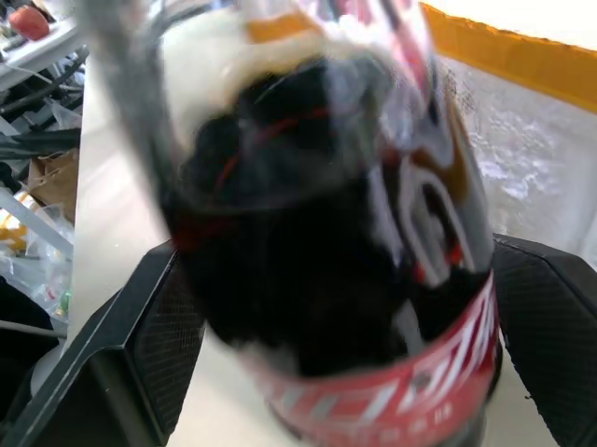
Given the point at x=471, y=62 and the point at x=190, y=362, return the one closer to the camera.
the point at x=190, y=362
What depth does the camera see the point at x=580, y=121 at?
about 9 cm
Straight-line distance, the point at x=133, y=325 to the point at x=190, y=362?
about 2 cm
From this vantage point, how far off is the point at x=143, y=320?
about 6 cm
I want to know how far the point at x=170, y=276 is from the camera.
about 7 cm
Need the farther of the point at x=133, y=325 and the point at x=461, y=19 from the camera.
the point at x=461, y=19
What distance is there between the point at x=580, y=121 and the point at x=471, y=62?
about 3 cm
